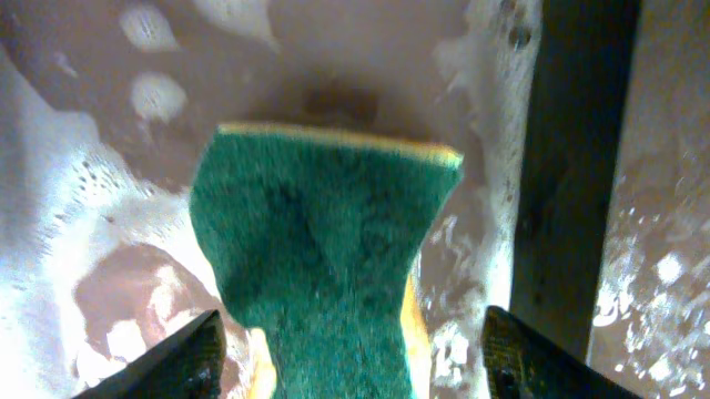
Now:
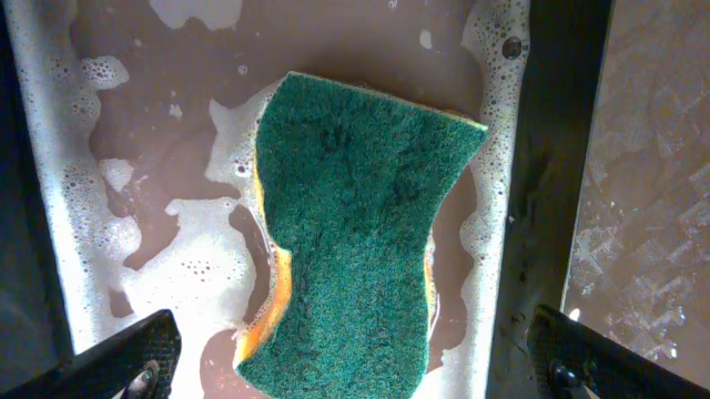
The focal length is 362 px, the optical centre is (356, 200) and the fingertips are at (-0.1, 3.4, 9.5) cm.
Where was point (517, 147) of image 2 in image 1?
[527, 146]
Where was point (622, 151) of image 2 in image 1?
[641, 152]
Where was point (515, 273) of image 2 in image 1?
[529, 295]
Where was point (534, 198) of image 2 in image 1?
[548, 207]
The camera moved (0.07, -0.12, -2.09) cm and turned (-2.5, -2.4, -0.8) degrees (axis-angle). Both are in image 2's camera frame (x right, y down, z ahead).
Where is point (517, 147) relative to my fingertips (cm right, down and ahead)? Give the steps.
Match in image 1: (527, 146)
Lens distortion: small
Corrected for the turn = (527, 146) rotated by (2.5, 2.4, 0.8) degrees = (548, 131)
Parallax in x = 548 - 517 = 31 px
Pixels from centre = 548 - 356 = 192 px
Depth = (focal length × move right - pixels from centre × move ahead) / parallax = (362 × 0.07 - 192 × (-2.09)) / 31 = (25.34 - (-401.28)) / 31 = 426.62 / 31 = 13.8 cm
Right of the camera = (x - centre x) × depth / focal length = (517 - 356) × 13.8 / 362 = 6.1 cm
Down from the camera = (y - centre y) × depth / focal length = (147 - 200) × 13.8 / 362 = -2.0 cm
From the fingertips = (right, down, depth) - fingertips = (6.1, -2.0, 13.8) - (-0.1, 3.4, 9.5) = (6.2, -5.4, 4.3) cm
Would the fingertips close on that exact spot? no
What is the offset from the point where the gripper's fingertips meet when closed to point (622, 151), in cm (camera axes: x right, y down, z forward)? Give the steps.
Match in image 1: (641, 152)
Lens distortion: small
Corrected for the turn = (641, 152) rotated by (2.5, 2.4, 0.8) degrees = (669, 138)
Parallax in x = 669 - 622 = 47 px
Pixels from centre = 669 - 356 = 313 px
Depth = (focal length × move right - pixels from centre × move ahead) / parallax = (362 × 0.07 - 313 × (-2.09)) / 47 = (25.34 - (-654.17)) / 47 = 679.51 / 47 = 14.5 cm
Right of the camera = (x - centre x) × depth / focal length = (622 - 356) × 14.5 / 362 = 10.7 cm
Down from the camera = (y - centre y) × depth / focal length = (151 - 200) × 14.5 / 362 = -2.0 cm
From the fingertips = (right, down, depth) - fingertips = (10.7, -2.0, 14.5) - (-0.1, 3.4, 9.5) = (10.8, -5.4, 5.0) cm
Would the fingertips close on that exact spot? no
